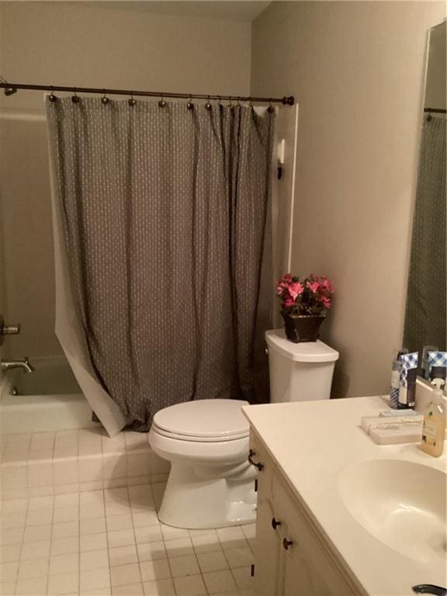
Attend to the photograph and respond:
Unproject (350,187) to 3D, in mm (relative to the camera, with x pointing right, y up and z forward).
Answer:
(486, 424, 1904)

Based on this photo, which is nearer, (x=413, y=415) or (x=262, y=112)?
(x=413, y=415)

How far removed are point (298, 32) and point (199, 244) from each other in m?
1.09

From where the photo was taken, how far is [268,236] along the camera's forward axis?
8.16 feet

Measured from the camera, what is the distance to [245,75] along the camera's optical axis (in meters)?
3.08

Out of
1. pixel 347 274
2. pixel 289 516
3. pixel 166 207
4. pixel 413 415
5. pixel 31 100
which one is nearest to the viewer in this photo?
pixel 289 516

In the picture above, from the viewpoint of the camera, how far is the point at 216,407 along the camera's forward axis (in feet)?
7.06

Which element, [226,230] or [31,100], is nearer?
[226,230]

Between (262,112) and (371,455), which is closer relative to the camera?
(371,455)

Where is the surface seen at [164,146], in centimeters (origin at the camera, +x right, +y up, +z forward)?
(-27, 70, 231)

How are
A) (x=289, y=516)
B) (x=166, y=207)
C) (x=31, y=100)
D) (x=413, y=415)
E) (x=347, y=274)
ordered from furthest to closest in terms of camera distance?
(x=31, y=100) > (x=166, y=207) > (x=347, y=274) > (x=413, y=415) > (x=289, y=516)

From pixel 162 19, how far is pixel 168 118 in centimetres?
100

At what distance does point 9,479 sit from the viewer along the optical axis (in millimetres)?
2236

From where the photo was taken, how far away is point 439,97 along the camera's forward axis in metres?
1.38

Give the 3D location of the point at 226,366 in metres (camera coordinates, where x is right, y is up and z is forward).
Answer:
(0.02, -0.35, 2.57)

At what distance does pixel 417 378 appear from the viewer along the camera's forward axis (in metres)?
1.48

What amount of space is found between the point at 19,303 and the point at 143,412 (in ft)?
3.88

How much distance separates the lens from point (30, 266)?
10.0ft

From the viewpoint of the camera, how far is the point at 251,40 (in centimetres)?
301

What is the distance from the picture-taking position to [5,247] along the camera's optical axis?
302 centimetres

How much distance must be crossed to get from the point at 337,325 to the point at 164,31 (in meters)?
2.05

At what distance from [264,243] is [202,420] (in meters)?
0.94

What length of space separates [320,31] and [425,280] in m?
1.26
